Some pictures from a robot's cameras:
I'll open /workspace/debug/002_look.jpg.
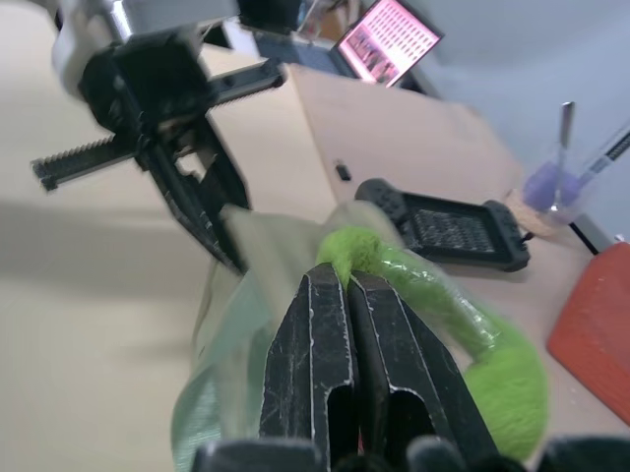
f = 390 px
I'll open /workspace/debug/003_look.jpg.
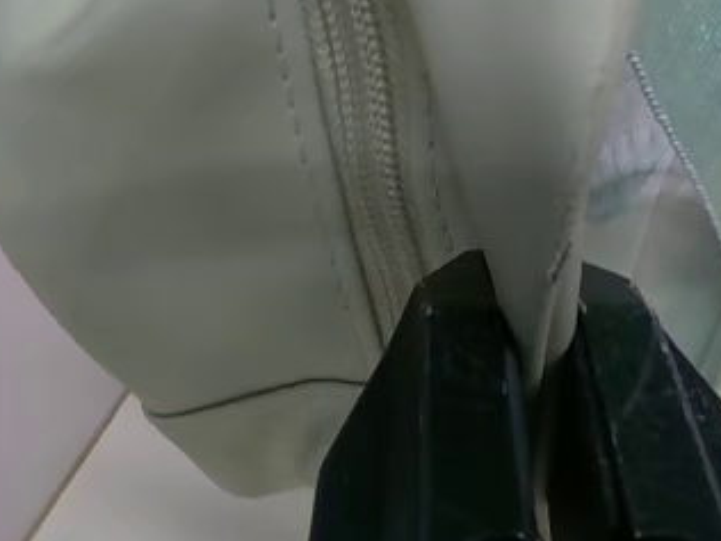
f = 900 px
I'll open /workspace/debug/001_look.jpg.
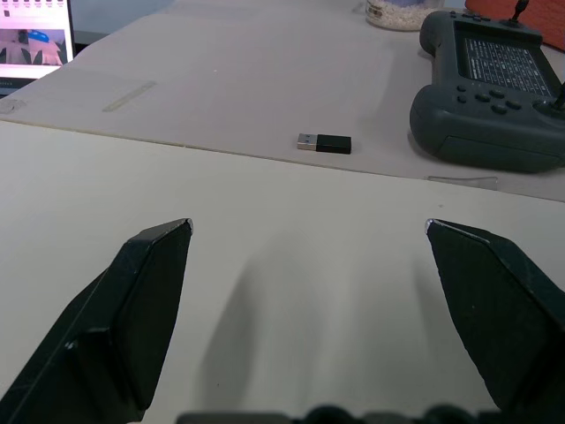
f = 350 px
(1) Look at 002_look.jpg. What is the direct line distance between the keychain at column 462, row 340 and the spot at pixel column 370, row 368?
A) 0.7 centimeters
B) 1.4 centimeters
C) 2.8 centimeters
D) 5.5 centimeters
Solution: D
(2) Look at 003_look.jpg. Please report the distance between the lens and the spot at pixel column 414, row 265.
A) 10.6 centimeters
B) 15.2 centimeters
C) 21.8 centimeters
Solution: A
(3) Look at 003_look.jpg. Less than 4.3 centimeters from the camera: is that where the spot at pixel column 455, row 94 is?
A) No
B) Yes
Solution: A
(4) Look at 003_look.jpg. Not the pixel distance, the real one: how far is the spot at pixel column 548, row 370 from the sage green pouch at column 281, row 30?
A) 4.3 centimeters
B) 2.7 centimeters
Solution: A
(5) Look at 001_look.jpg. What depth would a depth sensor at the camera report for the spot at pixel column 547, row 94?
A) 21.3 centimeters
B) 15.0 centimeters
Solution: A
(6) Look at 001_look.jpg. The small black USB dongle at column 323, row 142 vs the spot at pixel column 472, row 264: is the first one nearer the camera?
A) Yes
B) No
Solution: B
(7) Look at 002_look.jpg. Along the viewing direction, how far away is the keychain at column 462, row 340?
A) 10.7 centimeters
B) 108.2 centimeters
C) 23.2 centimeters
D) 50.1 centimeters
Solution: A
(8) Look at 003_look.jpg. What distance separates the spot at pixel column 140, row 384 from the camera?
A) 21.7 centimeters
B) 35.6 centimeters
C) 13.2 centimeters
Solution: C
